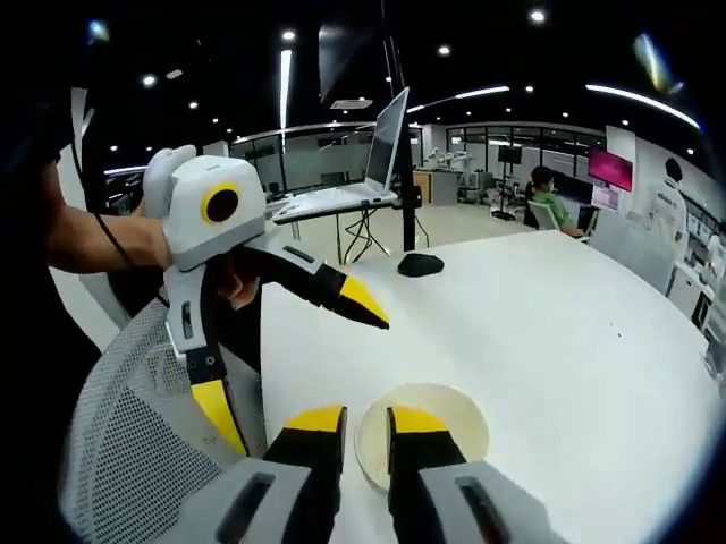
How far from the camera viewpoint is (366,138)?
4.904 metres

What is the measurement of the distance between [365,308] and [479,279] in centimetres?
38.8

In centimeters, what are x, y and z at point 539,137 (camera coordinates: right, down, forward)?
(362.8, -318.1, 313.0)

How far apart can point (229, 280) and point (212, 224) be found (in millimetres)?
69

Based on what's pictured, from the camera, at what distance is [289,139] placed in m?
4.827

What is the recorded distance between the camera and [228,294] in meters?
0.184

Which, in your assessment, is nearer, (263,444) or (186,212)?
(186,212)

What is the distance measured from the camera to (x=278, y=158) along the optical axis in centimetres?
496.2

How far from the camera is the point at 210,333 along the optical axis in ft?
0.409

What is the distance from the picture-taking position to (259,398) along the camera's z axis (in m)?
0.263

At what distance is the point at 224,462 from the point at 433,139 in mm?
6375

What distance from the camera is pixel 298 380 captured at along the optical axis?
284mm

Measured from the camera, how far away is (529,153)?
11.456 ft

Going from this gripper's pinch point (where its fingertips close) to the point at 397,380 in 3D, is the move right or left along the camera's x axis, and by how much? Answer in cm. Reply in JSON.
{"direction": "right", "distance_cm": 3.0}

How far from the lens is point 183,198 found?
0.103 meters

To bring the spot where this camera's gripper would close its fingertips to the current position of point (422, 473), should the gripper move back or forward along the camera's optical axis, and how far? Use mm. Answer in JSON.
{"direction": "back", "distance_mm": 74}

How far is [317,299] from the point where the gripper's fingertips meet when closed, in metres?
0.088

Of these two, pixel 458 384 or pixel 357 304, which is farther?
pixel 458 384

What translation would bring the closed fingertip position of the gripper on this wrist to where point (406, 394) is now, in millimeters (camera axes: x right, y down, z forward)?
(14, 6, 3)

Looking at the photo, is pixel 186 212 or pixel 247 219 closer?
pixel 186 212

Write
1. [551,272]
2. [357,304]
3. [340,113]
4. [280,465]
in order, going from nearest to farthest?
[280,465] → [357,304] → [551,272] → [340,113]

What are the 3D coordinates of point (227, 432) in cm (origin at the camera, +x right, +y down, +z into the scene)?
(-7.4, 7.7, 9.9)

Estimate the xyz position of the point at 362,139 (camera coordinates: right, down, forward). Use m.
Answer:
(-0.022, -3.653, 4.922)

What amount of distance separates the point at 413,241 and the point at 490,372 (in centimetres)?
49.0

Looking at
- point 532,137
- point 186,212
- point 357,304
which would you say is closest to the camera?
point 186,212

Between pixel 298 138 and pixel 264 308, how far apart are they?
5.965 m

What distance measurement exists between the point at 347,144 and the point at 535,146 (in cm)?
430.5
